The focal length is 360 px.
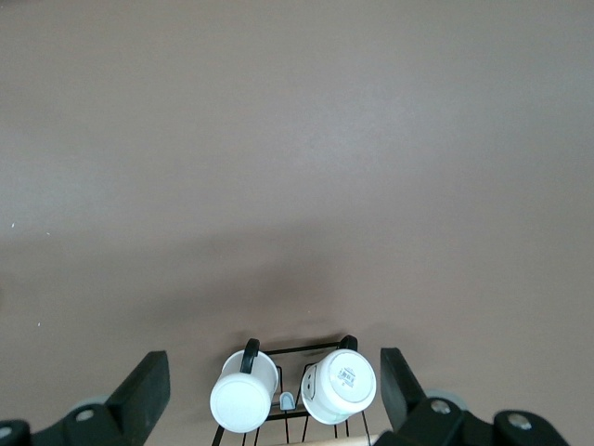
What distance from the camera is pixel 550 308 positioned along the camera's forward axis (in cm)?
63.4

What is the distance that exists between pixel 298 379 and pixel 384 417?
0.181m

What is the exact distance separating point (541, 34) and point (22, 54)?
0.843 m

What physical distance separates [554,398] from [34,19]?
1.118 meters

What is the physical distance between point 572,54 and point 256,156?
0.535 metres

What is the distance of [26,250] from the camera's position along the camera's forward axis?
0.638 metres

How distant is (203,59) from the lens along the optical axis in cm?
58.4

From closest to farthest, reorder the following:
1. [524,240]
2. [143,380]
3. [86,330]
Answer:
1. [143,380]
2. [524,240]
3. [86,330]

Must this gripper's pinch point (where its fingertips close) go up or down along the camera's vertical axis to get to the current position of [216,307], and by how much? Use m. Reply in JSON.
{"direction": "down", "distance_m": 0.089}

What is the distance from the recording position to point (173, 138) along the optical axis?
604 millimetres

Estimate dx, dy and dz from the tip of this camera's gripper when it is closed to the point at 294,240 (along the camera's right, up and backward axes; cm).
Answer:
(0.3, 3.2, -46.2)

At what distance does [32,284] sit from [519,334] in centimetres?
88.8

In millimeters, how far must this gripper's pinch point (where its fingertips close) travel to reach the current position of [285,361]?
532

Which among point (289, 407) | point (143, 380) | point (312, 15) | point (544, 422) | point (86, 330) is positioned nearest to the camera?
point (544, 422)

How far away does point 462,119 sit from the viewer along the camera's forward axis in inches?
23.23

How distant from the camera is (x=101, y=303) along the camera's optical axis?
65.0 centimetres

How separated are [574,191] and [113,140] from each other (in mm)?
786

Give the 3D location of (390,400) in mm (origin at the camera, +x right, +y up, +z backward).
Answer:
(34, -66, -134)

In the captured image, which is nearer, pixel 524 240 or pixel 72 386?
pixel 524 240

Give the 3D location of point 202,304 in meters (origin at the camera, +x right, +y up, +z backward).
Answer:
(-0.174, -0.144, -0.646)

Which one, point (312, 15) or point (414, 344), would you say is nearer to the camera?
point (312, 15)

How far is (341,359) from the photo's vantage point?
20.58 inches

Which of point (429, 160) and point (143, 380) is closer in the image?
point (143, 380)

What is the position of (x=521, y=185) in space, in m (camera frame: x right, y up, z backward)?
(0.376, 0.066, -0.604)

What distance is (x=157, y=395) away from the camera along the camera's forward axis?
0.137 metres

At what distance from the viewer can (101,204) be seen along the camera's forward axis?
2.043 feet

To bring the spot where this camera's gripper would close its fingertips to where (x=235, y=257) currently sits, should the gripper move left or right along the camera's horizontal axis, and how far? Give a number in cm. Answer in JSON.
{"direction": "left", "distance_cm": 10.2}
